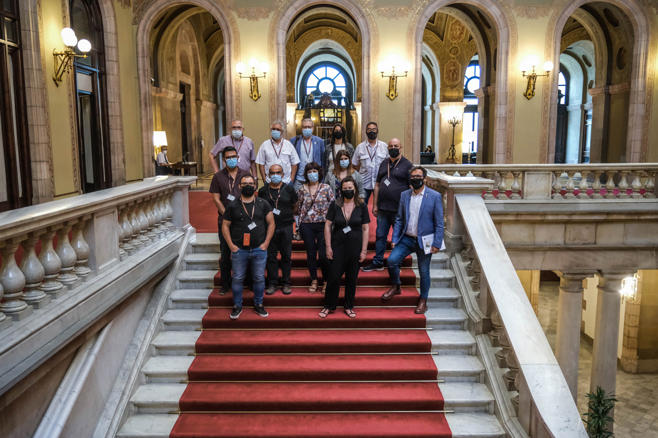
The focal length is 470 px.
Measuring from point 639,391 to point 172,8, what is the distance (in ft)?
56.1

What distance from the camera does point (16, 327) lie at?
11.1 feet

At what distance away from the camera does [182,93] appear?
65.5 feet

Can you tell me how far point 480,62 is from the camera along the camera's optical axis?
15969mm

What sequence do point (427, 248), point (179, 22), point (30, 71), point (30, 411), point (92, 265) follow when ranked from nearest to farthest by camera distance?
point (30, 411) → point (92, 265) → point (427, 248) → point (30, 71) → point (179, 22)

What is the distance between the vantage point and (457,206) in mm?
6457

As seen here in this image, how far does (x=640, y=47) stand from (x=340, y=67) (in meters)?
23.9

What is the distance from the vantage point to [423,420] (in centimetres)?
455

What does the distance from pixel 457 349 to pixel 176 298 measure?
3.48m

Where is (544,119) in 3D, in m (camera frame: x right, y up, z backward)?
(6.01, 2.78, -13.17)

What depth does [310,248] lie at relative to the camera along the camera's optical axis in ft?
19.4

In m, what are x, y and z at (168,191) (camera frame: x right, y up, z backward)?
(-2.28, 0.39, -6.68)

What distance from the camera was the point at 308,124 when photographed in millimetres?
6820

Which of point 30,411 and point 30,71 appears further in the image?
point 30,71

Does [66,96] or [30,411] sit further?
[66,96]

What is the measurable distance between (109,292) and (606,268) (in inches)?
312

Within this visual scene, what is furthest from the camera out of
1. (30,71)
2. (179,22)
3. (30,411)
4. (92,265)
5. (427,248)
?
(179,22)

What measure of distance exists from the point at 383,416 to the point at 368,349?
0.84 metres

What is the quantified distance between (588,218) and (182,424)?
7085 millimetres

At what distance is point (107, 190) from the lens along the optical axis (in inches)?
217

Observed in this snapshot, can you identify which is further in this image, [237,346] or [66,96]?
[66,96]

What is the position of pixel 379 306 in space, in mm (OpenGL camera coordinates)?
(639, -1102, -5938)

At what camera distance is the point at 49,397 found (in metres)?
3.87
